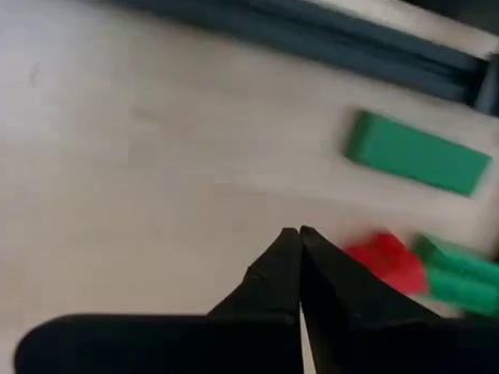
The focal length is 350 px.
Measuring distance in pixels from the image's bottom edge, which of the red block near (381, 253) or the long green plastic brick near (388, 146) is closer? the red block
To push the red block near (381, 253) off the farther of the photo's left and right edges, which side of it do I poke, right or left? right
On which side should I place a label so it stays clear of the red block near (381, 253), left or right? left
